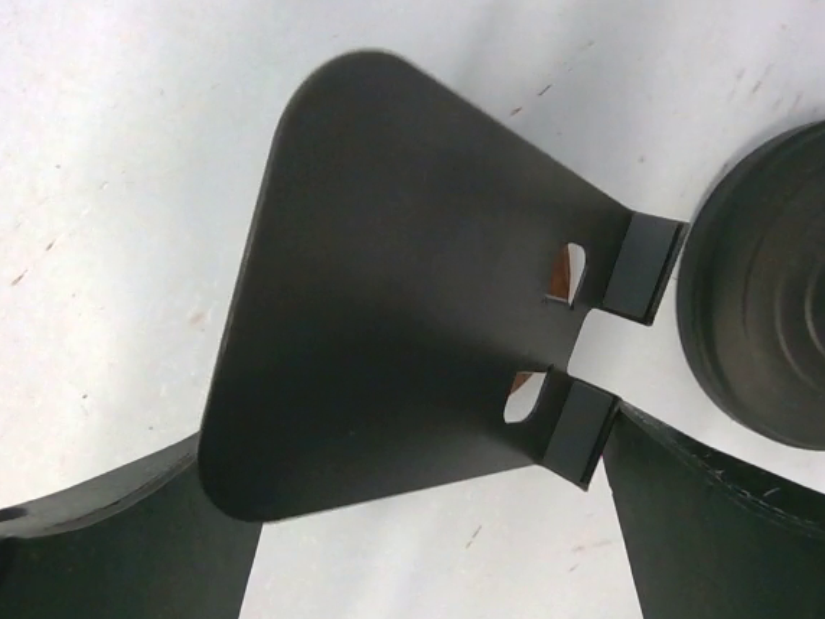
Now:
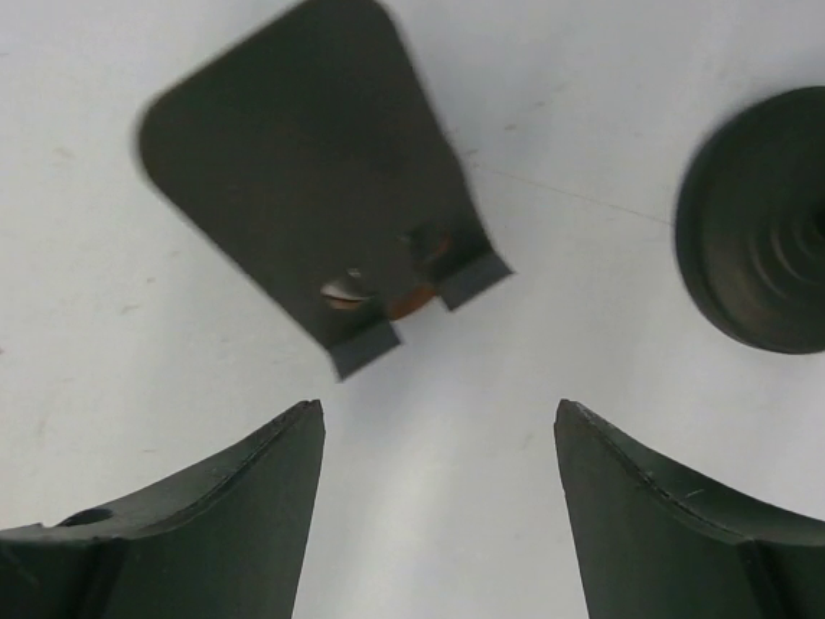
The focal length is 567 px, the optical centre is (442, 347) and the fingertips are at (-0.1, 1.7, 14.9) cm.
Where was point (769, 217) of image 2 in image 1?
[804, 285]
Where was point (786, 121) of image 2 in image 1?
out of view
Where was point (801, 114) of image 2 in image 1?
out of view
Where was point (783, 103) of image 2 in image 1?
out of view
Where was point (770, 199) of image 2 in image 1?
[807, 261]
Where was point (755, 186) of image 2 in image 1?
[788, 243]
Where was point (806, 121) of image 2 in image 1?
out of view
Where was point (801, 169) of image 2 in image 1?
out of view
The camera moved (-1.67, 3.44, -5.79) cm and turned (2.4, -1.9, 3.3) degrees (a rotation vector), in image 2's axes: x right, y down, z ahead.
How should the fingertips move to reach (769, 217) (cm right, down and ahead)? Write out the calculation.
Match in image 1: (804, 285)
Lens distortion: small
Without the rotation = (804, 285) rotated by (-2.4, 1.9, -3.3) degrees = (826, 286)
Shift in y = 286 − 217 = 69 px
Pixels from centre = 286 − 347 = -61 px
Depth = (focal length × move down − pixels from centre × move ahead) ÷ shift = (567 × 3.44 − (-61) × (-5.79)) ÷ 69 = (1950.48 − 353.19) ÷ 69 = 1597.29 ÷ 69 = 23.1 cm
Right of the camera ≈ 13.5 cm
Down from the camera ≈ -5.4 cm
Offset = (right, down, depth) − fingertips = (13.5, -5.4, 23.1) − (-0.1, 1.7, 14.9) = (13.6, -7.1, 8.2) cm
Would the fingertips close on that exact spot? no
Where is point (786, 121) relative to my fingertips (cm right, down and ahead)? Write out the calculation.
Match in image 1: out of view, so can't triangulate
Estimated depth ≈ 22.9 cm
Right of the camera ≈ 14.2 cm
Down from the camera ≈ -9.3 cm
Offset = (right, down, depth) − fingertips = (14.2, -9.3, 22.9) − (-0.1, 1.7, 14.9) = (14.3, -11.0, 8.0) cm
Would the fingertips close on that exact spot? no
